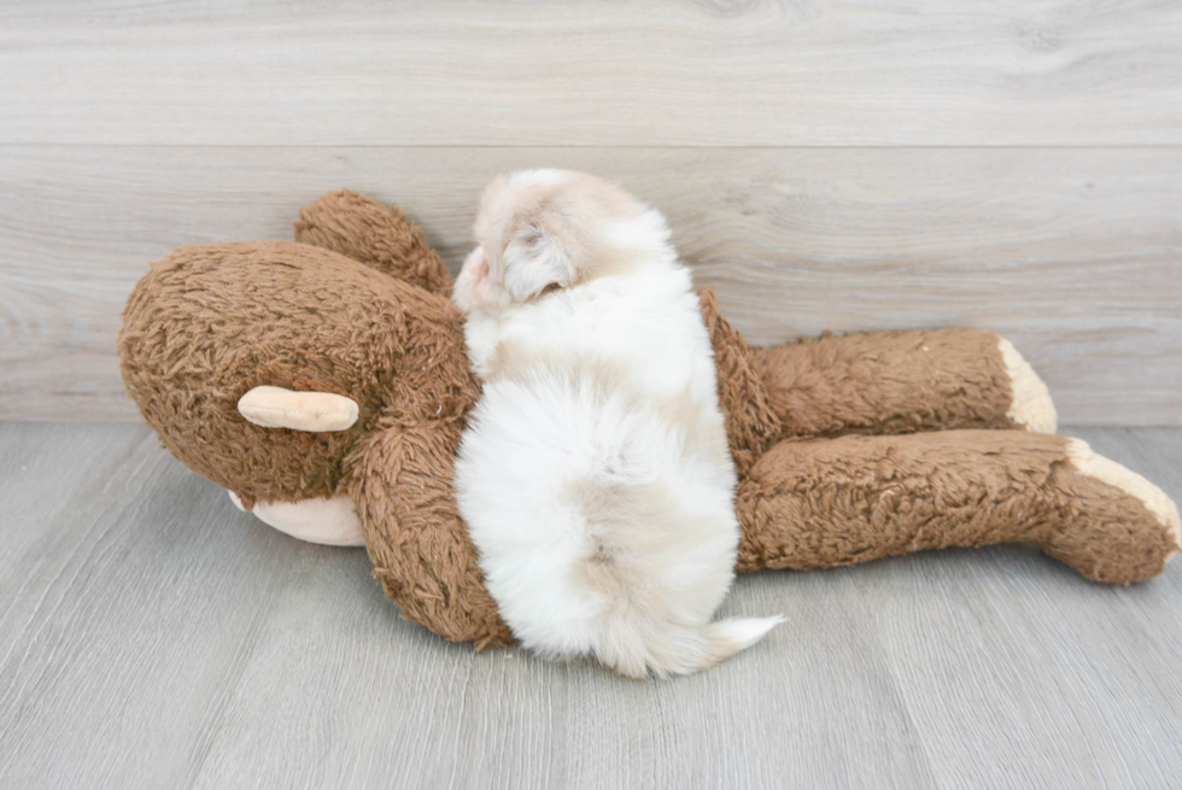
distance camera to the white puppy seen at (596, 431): 40.7cm
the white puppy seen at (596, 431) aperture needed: 11.1cm
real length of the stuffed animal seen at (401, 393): 48.8cm
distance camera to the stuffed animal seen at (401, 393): 44.2cm
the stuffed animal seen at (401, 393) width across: 18.2cm
